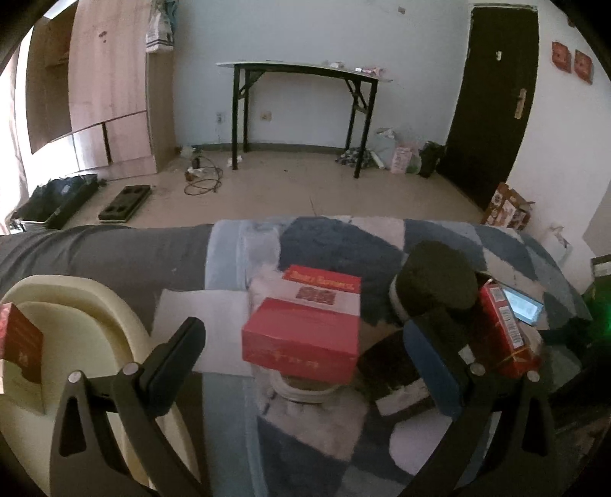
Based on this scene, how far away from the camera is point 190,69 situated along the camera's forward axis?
107.0 centimetres

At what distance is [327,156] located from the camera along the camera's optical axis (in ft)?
5.208

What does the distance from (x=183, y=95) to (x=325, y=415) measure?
5.821 ft

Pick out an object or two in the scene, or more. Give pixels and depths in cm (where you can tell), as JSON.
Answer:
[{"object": "blue-and-white rug", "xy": [325, 440], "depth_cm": 10.2}, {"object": "cream bin", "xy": [96, 317]}, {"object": "red carton", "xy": [504, 329]}, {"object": "dark red box", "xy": [21, 340]}, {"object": "wardrobe", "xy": [107, 88]}, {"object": "phone", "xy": [523, 306]}]

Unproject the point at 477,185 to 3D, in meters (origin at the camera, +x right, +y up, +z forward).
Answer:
(1.284, 0.488, 1.351)

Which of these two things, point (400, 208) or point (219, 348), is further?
point (400, 208)

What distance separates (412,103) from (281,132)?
1.029m

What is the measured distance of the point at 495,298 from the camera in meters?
0.111

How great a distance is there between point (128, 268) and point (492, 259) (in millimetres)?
403

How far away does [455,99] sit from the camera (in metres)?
1.359

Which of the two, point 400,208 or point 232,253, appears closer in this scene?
point 232,253

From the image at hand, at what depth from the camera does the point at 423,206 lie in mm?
1256

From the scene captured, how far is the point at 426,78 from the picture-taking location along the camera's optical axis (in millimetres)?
1250

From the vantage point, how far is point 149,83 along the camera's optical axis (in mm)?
852

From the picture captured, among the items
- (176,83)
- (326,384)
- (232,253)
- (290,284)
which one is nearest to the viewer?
(326,384)

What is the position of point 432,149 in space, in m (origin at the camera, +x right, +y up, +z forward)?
(1.001, 0.791, 1.517)

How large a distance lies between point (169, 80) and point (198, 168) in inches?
27.47

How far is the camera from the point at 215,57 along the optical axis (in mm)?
1054
